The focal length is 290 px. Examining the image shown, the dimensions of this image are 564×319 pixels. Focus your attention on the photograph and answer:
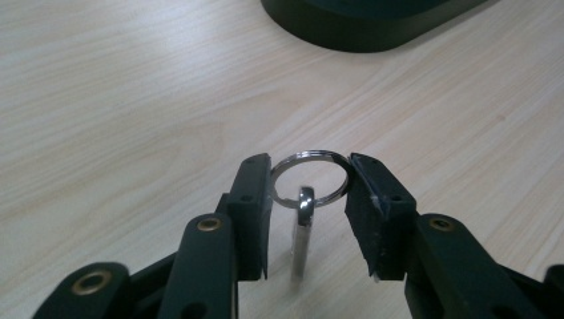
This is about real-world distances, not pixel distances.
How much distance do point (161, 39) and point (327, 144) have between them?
145mm

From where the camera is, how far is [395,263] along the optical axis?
0.258 feet

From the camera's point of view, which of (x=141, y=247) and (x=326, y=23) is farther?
(x=326, y=23)

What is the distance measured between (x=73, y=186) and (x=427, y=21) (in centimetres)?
27.3

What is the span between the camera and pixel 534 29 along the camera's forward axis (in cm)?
27.2

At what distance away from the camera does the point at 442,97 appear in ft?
0.70

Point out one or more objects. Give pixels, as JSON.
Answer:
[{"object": "split key ring", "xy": [310, 178]}]

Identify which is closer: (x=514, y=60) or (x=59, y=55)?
(x=59, y=55)

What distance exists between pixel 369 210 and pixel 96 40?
22.3 cm

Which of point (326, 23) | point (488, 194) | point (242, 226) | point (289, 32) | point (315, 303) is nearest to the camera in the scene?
point (242, 226)

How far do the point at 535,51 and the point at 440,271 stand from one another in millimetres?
302

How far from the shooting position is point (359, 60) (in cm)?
22.4

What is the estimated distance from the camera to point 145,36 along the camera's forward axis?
0.21m

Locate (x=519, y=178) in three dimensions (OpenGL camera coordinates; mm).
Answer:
(154, -12, -186)

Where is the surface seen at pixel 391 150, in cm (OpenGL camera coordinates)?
(7.0, 0.6, -18.5)

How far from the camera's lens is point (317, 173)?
171 mm

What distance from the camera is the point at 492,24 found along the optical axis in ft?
0.88

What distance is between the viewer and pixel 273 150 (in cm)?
17.5
